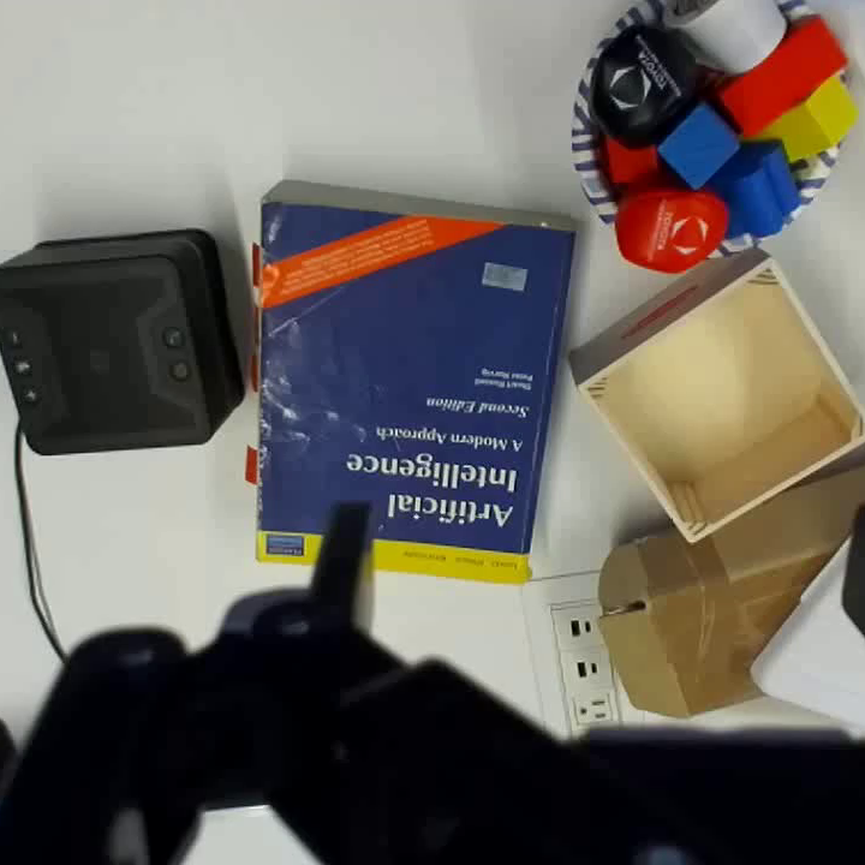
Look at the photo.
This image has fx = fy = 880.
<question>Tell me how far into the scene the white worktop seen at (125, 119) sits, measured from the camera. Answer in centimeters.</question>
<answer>51.4 cm</answer>
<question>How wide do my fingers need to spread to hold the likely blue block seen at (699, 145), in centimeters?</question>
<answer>3.4 cm</answer>
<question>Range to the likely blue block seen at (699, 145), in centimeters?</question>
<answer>45.1 cm</answer>
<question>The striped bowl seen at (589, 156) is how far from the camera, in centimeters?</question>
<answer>50.6 cm</answer>
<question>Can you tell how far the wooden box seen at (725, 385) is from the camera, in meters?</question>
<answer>0.586 m</answer>
